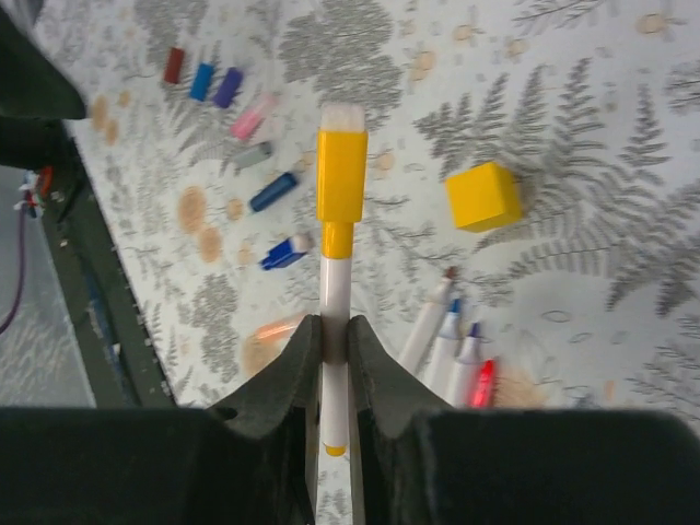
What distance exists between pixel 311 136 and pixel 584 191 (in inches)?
6.91

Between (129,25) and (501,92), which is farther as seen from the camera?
(129,25)

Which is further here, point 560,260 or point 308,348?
point 560,260

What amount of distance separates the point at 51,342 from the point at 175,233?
0.273m

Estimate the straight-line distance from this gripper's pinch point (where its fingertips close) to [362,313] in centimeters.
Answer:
13.8

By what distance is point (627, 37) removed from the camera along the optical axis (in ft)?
0.688

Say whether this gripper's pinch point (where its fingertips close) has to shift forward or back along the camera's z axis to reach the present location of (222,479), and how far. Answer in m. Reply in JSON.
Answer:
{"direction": "back", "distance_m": 0.106}

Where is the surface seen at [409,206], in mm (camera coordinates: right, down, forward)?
(34, -32, 271)

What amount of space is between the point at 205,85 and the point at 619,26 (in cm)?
29.9

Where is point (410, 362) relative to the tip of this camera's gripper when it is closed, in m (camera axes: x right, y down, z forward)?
(0.037, 0.034, 0.107)

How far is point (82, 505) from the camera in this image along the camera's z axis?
30 millimetres

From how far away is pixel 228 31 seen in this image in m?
0.380

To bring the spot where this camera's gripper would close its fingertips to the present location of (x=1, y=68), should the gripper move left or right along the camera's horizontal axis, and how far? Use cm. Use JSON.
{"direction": "left", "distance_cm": 14.7}

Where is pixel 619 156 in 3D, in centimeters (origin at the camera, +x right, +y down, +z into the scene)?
(11.8, -4.6, 20.9)

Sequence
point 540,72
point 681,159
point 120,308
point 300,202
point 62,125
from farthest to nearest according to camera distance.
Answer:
1. point 62,125
2. point 120,308
3. point 300,202
4. point 540,72
5. point 681,159

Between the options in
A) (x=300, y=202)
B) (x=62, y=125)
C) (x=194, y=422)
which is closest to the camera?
(x=194, y=422)

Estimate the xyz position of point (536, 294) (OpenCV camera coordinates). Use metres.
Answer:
(0.089, 0.015, 0.227)

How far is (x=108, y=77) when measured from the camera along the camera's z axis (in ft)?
1.639

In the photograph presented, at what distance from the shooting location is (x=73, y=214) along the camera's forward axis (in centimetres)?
52.9

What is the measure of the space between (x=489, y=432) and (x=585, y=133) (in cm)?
22.0

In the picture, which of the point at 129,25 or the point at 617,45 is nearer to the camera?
the point at 617,45

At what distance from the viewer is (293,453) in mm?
73

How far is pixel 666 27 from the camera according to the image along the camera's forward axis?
201mm

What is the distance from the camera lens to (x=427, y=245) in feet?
0.863

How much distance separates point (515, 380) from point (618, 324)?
53 mm

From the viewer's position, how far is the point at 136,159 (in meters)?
0.457

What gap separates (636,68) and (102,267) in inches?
18.94
